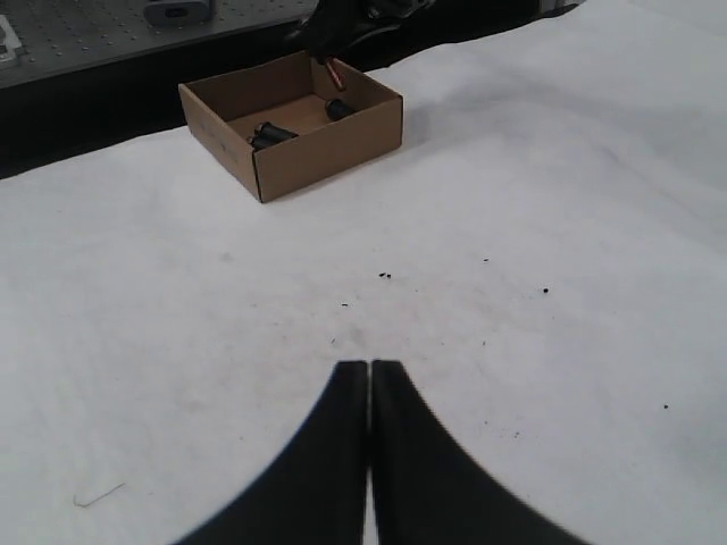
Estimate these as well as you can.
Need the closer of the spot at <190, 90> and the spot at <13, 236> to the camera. the spot at <13, 236>
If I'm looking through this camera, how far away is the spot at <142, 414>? 12 inches
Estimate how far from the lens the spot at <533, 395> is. 12 inches
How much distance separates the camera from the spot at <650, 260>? 15 inches
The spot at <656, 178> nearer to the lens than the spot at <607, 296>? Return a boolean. false
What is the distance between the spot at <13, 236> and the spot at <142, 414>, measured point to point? 8 inches
